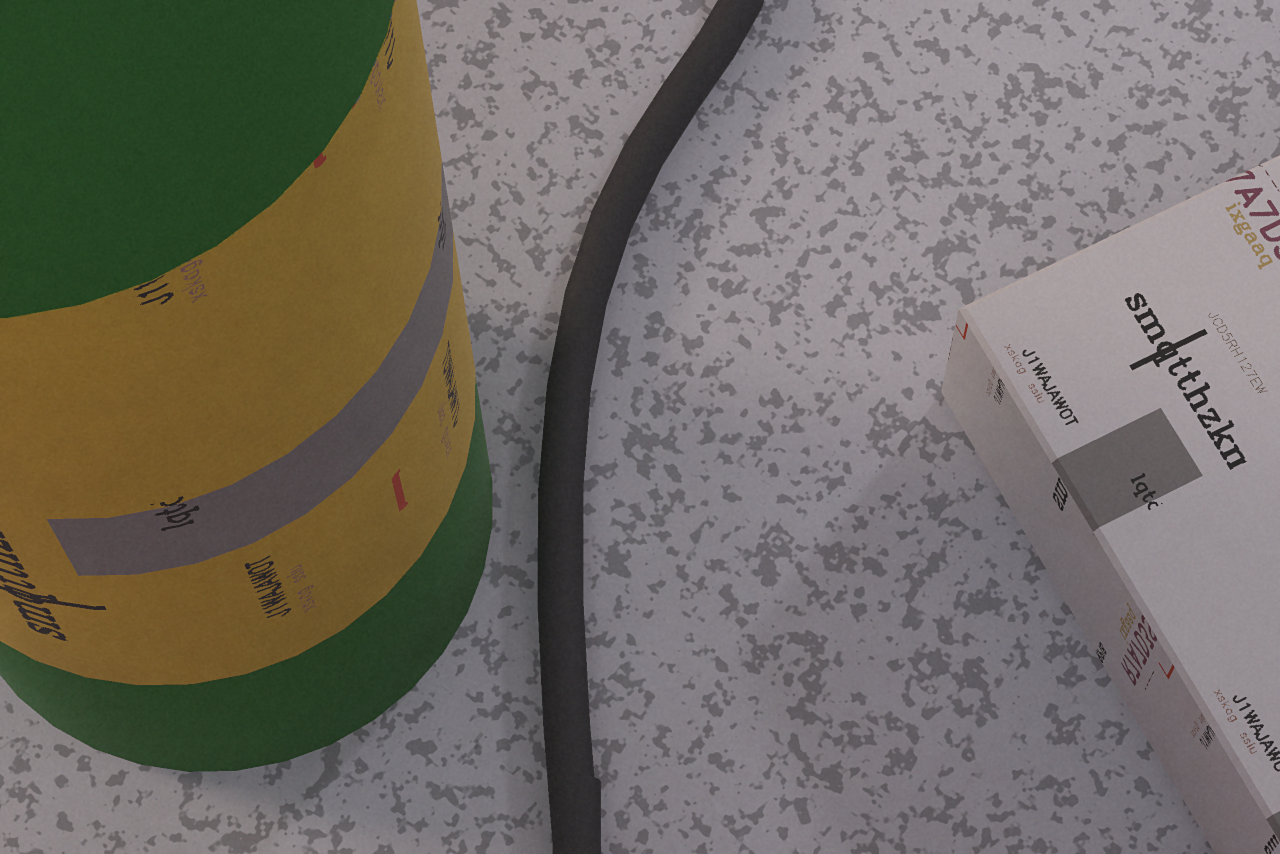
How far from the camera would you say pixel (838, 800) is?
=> 405 millimetres.
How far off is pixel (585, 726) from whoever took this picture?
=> 404 millimetres.
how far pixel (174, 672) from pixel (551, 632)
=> 61 millimetres.
